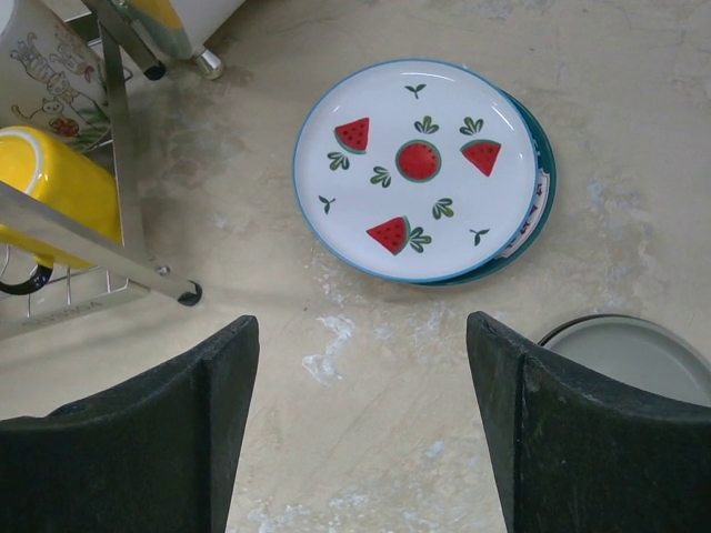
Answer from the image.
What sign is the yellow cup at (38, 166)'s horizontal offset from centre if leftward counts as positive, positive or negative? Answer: Positive.
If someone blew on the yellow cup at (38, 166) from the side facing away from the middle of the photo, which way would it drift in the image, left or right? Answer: Right.
